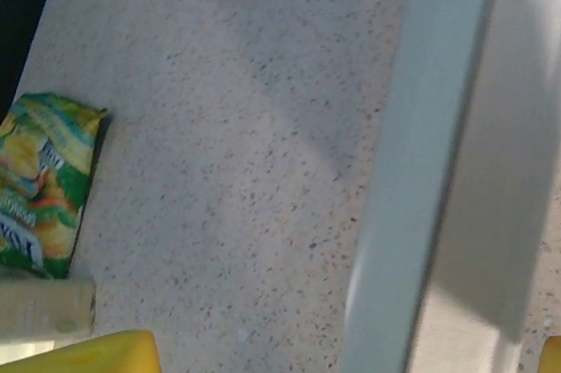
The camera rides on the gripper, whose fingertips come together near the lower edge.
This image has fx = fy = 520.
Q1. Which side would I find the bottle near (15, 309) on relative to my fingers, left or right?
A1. Left.

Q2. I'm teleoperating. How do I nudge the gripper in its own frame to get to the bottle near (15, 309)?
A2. 22.6 cm left / 16.8 cm down / 19.6 cm forward.

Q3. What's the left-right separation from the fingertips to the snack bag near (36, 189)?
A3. 25.5 cm left.

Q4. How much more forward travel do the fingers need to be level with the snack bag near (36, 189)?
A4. 29.7 cm.

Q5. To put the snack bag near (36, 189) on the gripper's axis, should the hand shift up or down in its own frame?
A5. Down.

